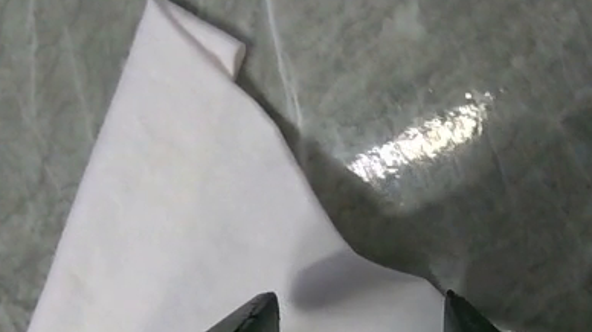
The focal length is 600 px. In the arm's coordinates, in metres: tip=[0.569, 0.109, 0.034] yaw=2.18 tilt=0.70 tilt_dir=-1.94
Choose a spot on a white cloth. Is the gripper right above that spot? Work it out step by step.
White cloth: pixel (196, 217)
Where the gripper would land: (384, 288)
Gap right in the image ~ -0.062 m
Gap up in the image ~ 0.013 m
Image right, in the arm's axes = (cos(yaw), sin(yaw)) = (cos(2.18), sin(2.18)) = (-0.572, 0.820)
Image up, in the arm's axes = (-sin(yaw), cos(yaw)) = (-0.820, -0.572)
Move = gap right * image right + gap up * image up = -0.062 * (-0.572, 0.820) + 0.013 * (-0.820, -0.572) = (0.025, -0.058) m
Target = tip + move = (0.569, 0.109) + (0.025, -0.058) = (0.594, 0.051) m
Length of the move = sqrt(0.025**2 + (-0.058)**2) = 0.063 m
Lined up (within 0.02 m)? 0.063 >= 0.02, so no
